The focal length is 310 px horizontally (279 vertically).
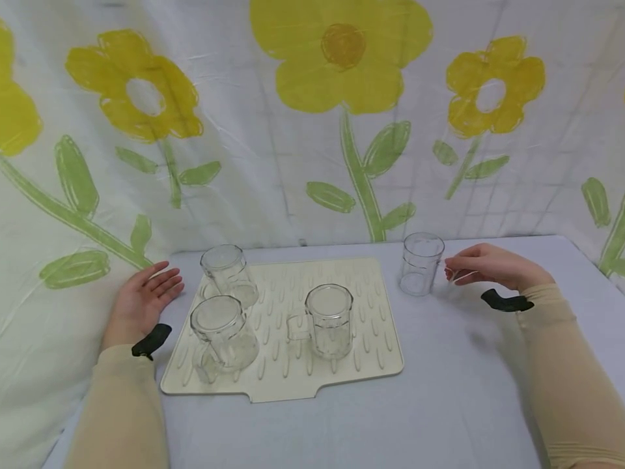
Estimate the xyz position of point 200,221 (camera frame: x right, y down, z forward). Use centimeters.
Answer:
(-24.7, -3.2, 72.2)

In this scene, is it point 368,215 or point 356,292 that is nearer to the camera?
point 356,292

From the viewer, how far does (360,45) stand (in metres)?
0.484

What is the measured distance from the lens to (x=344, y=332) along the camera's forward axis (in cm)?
51.8

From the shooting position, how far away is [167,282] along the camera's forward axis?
681 millimetres

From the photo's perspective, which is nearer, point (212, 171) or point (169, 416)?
point (169, 416)

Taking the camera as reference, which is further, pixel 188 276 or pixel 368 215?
pixel 188 276

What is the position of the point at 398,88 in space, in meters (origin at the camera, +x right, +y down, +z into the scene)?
(0.148, -0.281, 0.518)

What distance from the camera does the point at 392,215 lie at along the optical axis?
2.295ft

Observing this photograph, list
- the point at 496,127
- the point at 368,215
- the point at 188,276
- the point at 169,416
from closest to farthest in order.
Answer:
the point at 169,416, the point at 496,127, the point at 368,215, the point at 188,276

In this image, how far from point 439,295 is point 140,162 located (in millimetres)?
636

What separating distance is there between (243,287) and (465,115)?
57.4cm

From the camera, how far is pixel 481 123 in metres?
0.552

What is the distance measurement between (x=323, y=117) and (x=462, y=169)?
1.024 feet

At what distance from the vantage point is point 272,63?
0.507 m

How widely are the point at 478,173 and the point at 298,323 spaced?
1.659 ft

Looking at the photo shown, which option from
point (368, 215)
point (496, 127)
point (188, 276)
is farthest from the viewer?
point (188, 276)

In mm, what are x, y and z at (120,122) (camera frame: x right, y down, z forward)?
(-316, -207, 557)

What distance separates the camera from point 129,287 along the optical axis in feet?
1.891

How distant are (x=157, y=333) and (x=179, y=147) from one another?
362 mm

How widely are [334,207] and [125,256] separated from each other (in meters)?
0.425

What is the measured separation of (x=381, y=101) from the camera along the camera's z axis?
0.535m

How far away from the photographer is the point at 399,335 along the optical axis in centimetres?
54.9
